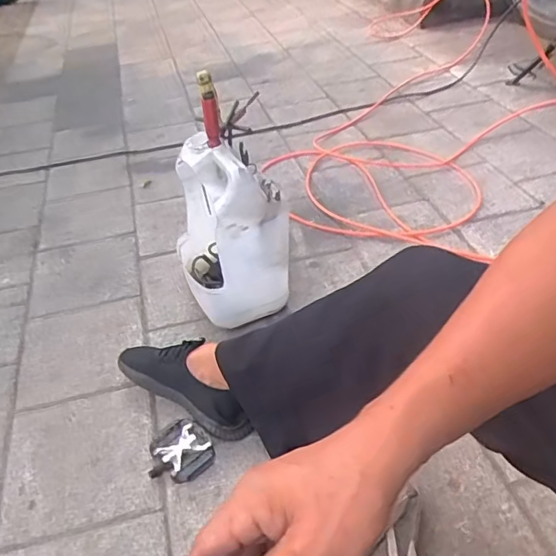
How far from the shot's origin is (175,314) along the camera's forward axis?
1.09m

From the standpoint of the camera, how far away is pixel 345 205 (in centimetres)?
137.4

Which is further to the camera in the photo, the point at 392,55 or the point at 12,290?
the point at 392,55

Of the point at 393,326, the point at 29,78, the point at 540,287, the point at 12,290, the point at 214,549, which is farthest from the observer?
the point at 29,78

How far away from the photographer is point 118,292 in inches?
45.20

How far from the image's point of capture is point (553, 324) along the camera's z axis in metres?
0.35

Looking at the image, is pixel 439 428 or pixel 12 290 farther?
pixel 12 290

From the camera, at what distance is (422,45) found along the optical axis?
2.17 meters

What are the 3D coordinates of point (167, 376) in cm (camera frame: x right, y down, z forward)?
(-18.6, 16.6, 87.6)

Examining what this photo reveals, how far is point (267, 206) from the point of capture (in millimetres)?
906

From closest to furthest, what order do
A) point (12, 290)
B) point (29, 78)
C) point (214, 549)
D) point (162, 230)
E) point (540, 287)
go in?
1. point (214, 549)
2. point (540, 287)
3. point (12, 290)
4. point (162, 230)
5. point (29, 78)

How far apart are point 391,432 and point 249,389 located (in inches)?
20.60

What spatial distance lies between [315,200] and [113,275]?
562mm

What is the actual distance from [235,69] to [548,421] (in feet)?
6.88

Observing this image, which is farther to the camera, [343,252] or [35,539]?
[343,252]

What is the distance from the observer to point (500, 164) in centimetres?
148.2

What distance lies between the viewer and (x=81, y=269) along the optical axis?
1213mm

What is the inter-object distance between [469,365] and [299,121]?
1.53m

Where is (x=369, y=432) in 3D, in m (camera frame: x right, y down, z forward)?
(0.056, 0.095, 0.324)

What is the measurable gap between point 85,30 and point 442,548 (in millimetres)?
2399

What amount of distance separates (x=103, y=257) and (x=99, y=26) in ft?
5.09

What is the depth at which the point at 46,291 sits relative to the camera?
113.5 centimetres

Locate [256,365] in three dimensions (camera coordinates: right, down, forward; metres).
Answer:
(-0.033, 0.132, 0.789)
